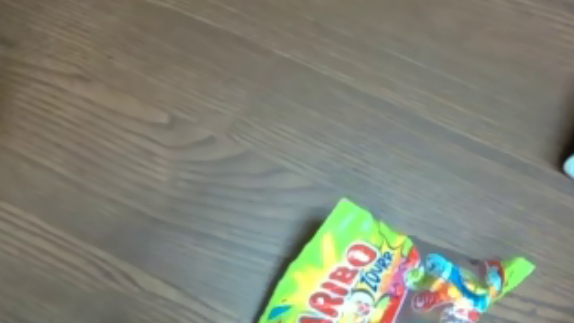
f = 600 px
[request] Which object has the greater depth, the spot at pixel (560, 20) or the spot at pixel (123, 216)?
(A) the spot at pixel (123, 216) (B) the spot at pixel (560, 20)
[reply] (B) the spot at pixel (560, 20)
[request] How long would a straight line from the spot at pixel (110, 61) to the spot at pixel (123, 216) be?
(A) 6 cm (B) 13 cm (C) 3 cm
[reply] (B) 13 cm
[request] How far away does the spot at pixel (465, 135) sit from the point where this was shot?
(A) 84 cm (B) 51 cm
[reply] (B) 51 cm
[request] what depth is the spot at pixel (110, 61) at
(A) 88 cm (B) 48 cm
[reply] (B) 48 cm
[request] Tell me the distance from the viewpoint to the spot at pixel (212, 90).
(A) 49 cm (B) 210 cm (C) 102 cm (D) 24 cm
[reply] (A) 49 cm
